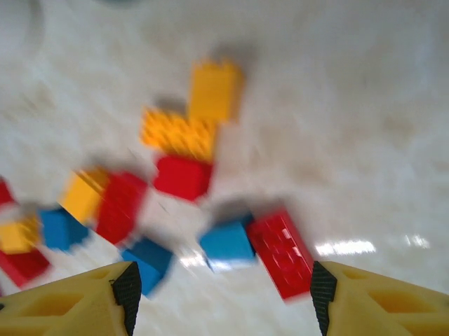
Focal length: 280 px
Which way along the left-right axis of the frame is the red brick at (280, 253) from the hand?
Answer:
right
Would advancing the gripper 20cm along its pointing direction carry the fingertips beyond the point level with the blue brick at (226, 241)? Answer yes or no.
Answer:
yes
Does a 4cm forward stroke of the gripper leave the fingertips short of the red brick at (280, 253)? Answer yes or no.
Answer:
yes
